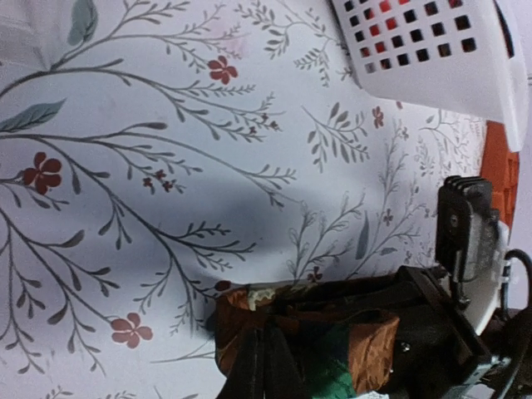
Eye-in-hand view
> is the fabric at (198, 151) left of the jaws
Yes.
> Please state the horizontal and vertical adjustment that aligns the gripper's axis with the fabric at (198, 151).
Left by 2.9 centimeters / up by 5.3 centimeters.
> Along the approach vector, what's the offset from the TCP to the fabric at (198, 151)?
5.5 centimeters.
